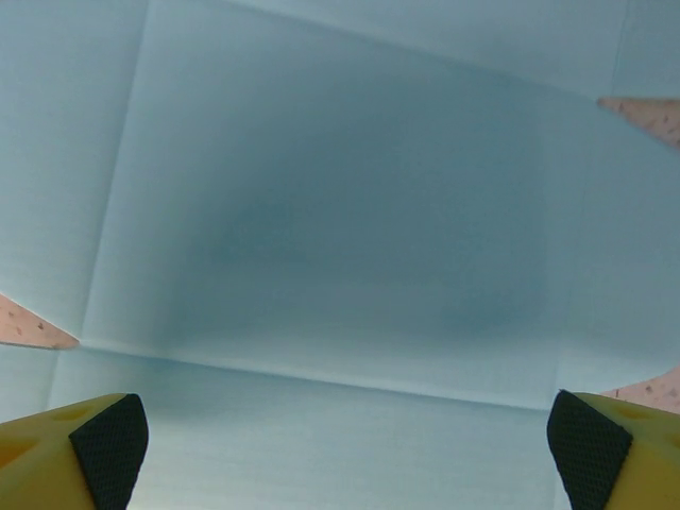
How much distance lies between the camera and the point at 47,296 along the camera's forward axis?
0.119 m

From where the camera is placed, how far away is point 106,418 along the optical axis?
0.260ft

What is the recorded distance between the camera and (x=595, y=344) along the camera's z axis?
0.444 ft

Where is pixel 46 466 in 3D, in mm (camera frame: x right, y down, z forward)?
(-46, 32, 64)

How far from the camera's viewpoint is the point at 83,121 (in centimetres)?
12.0

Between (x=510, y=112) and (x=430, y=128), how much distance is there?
27 mm

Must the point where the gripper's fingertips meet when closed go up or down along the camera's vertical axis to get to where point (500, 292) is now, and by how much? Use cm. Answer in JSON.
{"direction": "up", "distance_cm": 2.4}

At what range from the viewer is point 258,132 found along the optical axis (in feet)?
0.441

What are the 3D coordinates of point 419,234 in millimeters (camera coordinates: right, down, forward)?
(25, -8, 135)

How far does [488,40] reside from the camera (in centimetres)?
13.6

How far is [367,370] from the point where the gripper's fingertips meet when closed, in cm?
4.2

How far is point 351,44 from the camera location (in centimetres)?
13.6

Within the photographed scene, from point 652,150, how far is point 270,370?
0.145m

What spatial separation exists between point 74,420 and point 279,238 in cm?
7.5

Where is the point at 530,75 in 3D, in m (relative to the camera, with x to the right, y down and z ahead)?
(0.063, -0.061, 0.136)

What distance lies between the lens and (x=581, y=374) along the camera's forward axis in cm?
13.5

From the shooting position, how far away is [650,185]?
0.136 m

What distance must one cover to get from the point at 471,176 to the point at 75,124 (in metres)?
0.121

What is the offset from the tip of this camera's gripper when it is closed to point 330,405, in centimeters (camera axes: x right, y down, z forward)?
(-0.5, 1.3, 4.1)

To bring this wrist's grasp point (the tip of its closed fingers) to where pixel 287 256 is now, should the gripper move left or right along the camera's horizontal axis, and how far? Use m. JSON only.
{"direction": "left", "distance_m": 0.019}

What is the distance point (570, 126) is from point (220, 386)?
0.142m

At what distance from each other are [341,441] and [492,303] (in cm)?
6.6
